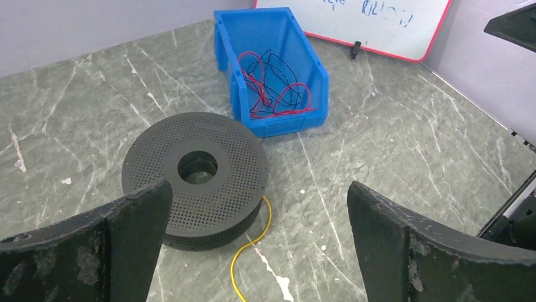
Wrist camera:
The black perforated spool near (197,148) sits 31 centimetres from the gripper's fingertips.
